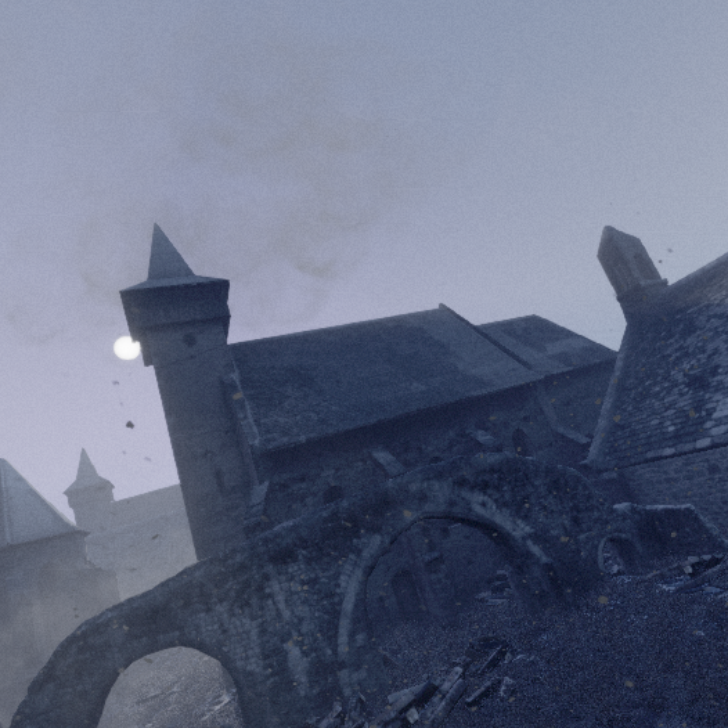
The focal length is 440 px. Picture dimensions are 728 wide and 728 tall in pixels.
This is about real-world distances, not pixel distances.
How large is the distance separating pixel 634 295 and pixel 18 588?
29.6 m

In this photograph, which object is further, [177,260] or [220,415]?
[177,260]

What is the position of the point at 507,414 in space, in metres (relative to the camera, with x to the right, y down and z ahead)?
(6.15, 2.26, 19.21)

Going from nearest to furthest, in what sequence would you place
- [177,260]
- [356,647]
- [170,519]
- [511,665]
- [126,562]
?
[511,665], [356,647], [177,260], [126,562], [170,519]

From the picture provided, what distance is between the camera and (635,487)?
16.2 meters

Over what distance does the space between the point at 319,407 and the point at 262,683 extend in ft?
31.3

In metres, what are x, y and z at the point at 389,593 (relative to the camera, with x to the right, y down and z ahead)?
(0.84, 7.82, 14.59)

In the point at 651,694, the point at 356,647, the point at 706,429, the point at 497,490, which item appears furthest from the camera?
the point at 706,429

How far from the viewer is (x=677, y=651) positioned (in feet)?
24.7

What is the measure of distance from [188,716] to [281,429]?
885 cm

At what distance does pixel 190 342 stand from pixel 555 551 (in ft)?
50.3

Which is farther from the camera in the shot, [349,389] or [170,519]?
[170,519]

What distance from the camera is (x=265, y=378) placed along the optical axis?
18.6 meters

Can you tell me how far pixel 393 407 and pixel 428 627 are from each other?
7.82 metres

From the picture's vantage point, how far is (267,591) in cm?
995

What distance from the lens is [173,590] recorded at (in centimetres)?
946

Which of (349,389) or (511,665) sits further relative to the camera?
(349,389)

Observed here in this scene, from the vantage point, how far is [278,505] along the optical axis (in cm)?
1444

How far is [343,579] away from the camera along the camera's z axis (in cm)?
1053

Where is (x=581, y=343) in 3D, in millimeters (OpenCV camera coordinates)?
(11680, -971, 24317)

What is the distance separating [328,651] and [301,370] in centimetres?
1161

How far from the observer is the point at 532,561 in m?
11.9

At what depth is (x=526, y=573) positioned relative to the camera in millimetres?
11761
